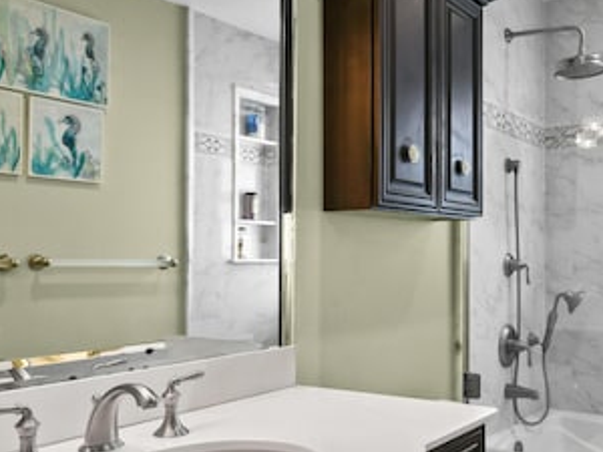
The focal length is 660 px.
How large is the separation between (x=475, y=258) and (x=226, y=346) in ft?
4.42

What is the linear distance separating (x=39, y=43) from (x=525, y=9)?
2.20 meters

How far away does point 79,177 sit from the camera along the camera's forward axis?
52.3 inches

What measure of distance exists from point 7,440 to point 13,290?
0.84 feet

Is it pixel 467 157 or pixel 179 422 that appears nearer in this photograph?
pixel 179 422

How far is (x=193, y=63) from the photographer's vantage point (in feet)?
5.16

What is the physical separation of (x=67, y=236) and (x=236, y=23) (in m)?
0.70

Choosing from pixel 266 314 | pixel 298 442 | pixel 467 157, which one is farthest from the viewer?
pixel 467 157

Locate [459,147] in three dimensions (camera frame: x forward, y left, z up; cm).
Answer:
(213, -51, 25)

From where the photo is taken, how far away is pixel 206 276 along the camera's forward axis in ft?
5.14

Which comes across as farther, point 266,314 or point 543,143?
point 543,143

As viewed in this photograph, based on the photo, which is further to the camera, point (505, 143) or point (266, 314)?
point (505, 143)

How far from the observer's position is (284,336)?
178 centimetres

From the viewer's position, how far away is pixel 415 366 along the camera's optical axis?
7.52 feet

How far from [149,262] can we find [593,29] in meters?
2.04

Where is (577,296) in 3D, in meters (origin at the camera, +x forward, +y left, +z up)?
(2.54, -1.11, -0.28)

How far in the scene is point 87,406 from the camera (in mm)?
1277

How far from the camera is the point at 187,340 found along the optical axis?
1.50 meters

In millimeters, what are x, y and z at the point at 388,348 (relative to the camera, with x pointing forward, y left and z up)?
(2182, -297, -413)

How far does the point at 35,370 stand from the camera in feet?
4.05

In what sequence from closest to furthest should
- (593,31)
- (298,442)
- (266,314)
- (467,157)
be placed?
(298,442) → (266,314) → (467,157) → (593,31)

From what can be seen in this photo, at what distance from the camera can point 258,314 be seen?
171 centimetres

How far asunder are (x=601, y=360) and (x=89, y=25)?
2.11 m
